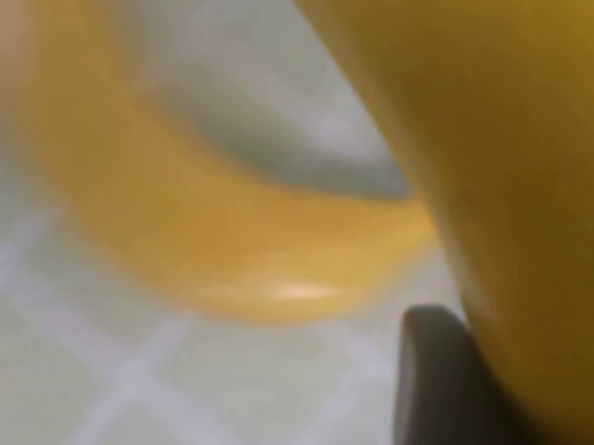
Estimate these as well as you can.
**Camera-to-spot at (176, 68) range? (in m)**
0.262

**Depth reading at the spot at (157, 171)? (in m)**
0.256

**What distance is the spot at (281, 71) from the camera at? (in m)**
0.264

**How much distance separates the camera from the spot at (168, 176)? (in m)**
0.256

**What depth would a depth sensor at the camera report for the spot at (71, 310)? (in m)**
0.252

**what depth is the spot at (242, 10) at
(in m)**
0.265

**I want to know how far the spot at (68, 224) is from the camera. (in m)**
0.255

